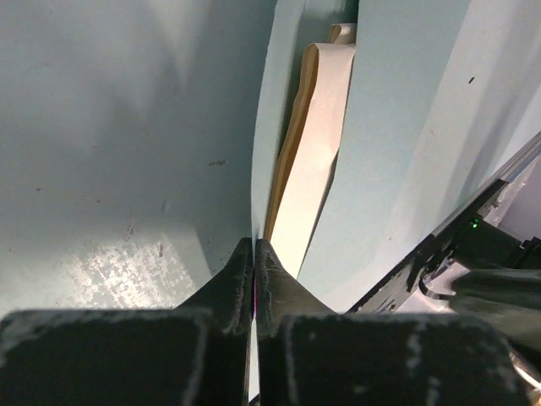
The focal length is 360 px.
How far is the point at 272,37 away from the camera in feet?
0.37

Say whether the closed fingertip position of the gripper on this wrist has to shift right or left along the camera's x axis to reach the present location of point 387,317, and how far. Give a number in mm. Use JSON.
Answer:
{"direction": "right", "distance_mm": 17}

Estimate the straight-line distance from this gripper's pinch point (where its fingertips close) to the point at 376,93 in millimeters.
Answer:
93

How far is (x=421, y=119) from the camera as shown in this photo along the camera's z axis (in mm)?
223

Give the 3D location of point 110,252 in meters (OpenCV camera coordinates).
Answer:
(-0.051, 0.016, 0.114)

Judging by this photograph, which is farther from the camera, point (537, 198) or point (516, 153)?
point (537, 198)

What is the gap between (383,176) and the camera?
230 millimetres

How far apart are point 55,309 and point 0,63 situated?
0.07 meters

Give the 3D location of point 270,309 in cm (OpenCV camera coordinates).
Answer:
(0.0, 2.3, 7.9)

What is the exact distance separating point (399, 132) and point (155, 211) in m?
0.15

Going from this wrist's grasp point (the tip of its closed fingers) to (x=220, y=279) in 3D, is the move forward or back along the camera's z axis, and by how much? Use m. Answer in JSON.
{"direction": "back", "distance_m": 0.049}

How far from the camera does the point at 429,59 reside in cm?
18.9

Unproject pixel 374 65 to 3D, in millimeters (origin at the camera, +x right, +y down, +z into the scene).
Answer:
(45, -60, 159)

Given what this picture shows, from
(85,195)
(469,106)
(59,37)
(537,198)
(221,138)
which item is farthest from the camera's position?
(537,198)

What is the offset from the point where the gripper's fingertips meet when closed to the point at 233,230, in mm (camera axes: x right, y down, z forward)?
(-9, -8, 4)

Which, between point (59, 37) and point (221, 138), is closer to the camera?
point (59, 37)

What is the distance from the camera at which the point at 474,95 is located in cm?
26.1

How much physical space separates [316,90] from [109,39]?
0.08 metres

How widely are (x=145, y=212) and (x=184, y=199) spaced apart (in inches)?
0.56

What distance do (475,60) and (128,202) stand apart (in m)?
0.23

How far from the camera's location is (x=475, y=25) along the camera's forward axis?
0.666 ft

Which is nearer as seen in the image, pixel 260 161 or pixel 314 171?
pixel 260 161

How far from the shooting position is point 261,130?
0.13 m

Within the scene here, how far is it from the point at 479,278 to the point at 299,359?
0.392ft

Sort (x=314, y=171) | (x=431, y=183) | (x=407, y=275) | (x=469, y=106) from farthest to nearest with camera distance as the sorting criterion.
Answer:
(x=407, y=275), (x=431, y=183), (x=469, y=106), (x=314, y=171)

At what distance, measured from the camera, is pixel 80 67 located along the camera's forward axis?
0.263ft

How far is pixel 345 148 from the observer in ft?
0.58
